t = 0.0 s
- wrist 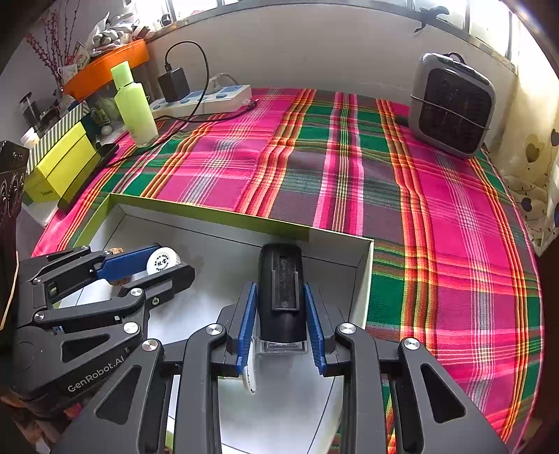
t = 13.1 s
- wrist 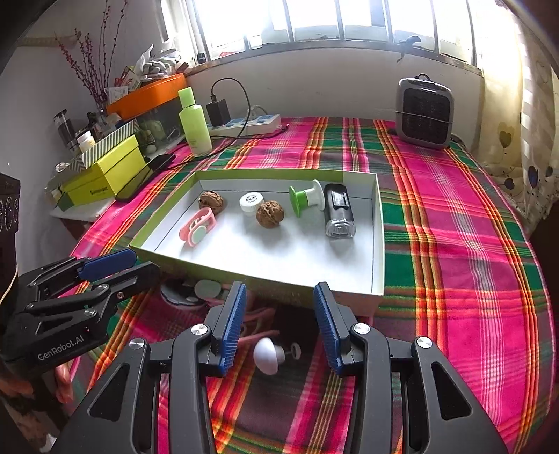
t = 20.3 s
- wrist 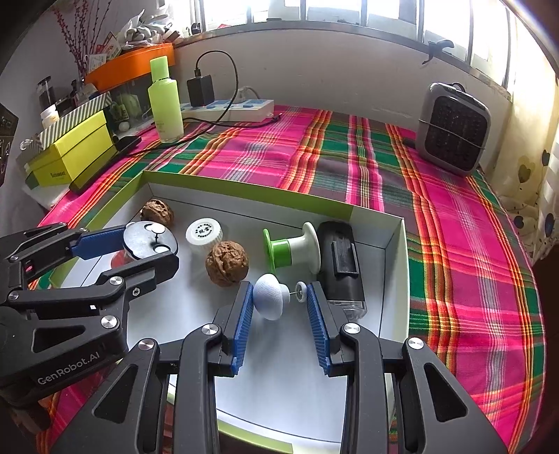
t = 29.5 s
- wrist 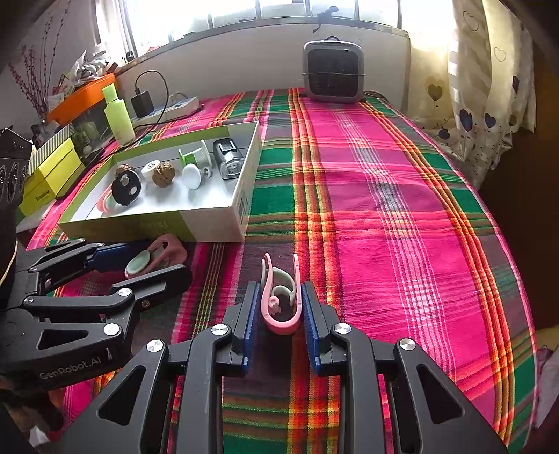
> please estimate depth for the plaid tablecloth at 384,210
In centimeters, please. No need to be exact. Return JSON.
{"answer_cm": 16}
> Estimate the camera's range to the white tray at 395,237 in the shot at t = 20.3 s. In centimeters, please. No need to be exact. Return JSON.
{"answer_cm": 13}
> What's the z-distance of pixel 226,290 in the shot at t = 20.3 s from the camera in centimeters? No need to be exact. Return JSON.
{"answer_cm": 14}
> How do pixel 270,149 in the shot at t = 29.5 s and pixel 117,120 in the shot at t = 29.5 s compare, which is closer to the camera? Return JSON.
{"answer": "pixel 270,149 in the shot at t = 29.5 s"}
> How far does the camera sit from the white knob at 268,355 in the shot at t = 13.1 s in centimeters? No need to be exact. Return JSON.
{"answer_cm": 12}
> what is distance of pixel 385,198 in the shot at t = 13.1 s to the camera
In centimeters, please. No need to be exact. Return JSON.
{"answer_cm": 23}
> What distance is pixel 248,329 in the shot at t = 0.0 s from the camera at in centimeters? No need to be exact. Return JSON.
{"answer_cm": 9}
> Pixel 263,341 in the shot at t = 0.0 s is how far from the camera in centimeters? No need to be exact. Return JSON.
{"answer_cm": 11}
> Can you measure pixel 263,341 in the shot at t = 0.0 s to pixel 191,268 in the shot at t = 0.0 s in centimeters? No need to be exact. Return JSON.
{"answer_cm": 7}
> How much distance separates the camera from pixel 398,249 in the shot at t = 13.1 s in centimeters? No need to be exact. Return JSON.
{"answer_cm": 18}
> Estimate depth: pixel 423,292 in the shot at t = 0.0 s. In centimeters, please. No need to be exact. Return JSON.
{"answer_cm": 12}
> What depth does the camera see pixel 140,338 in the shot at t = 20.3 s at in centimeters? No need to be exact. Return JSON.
{"answer_cm": 11}
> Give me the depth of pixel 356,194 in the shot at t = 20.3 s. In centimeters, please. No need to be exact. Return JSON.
{"answer_cm": 20}
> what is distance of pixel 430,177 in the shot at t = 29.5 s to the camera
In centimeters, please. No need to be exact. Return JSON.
{"answer_cm": 19}
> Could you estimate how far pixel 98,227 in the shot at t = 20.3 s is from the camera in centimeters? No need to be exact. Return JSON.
{"answer_cm": 14}
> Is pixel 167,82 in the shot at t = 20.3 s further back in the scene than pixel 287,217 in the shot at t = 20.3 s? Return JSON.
{"answer": true}
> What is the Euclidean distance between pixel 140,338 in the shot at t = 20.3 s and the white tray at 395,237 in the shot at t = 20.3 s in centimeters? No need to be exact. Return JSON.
{"answer_cm": 19}
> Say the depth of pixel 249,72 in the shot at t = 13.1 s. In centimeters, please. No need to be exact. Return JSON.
{"answer_cm": 51}
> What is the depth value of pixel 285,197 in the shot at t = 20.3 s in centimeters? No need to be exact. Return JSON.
{"answer_cm": 15}
